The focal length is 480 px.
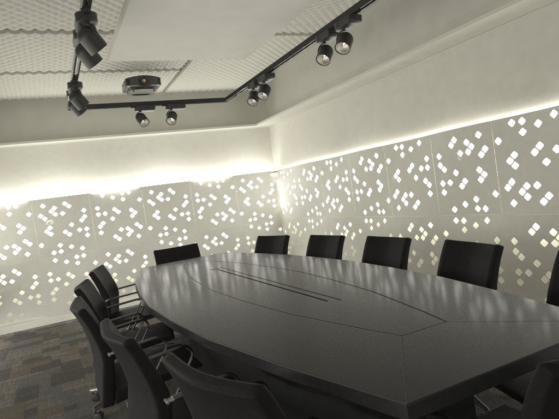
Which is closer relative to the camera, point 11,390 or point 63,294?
point 11,390

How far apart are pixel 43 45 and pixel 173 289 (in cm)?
227

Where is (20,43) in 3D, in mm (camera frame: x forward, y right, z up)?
(3607, -1930, 1234)

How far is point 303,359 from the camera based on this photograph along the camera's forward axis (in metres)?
1.38

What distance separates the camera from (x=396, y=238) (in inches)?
118

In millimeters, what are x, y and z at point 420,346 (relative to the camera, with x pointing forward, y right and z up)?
(1355, 395, -383)

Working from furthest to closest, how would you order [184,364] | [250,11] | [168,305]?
[250,11]
[168,305]
[184,364]

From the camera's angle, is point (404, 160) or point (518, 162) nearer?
point (518, 162)

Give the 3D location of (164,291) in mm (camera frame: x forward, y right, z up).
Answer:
(2813, -671, -474)

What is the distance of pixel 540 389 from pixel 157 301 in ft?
6.50

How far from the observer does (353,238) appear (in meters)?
5.20

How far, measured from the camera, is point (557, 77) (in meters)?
2.94

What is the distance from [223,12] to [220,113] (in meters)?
3.77

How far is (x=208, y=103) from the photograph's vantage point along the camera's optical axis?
6335 millimetres

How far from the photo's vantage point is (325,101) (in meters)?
5.26

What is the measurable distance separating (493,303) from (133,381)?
1.25 m

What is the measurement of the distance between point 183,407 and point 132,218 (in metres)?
4.22

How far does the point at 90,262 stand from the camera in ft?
18.2

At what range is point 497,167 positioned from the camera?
3339 millimetres

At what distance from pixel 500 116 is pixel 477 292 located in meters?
1.95

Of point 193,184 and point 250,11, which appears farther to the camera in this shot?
point 193,184

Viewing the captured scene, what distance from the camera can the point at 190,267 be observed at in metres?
3.69

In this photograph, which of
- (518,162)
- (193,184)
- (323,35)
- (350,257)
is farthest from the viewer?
(193,184)
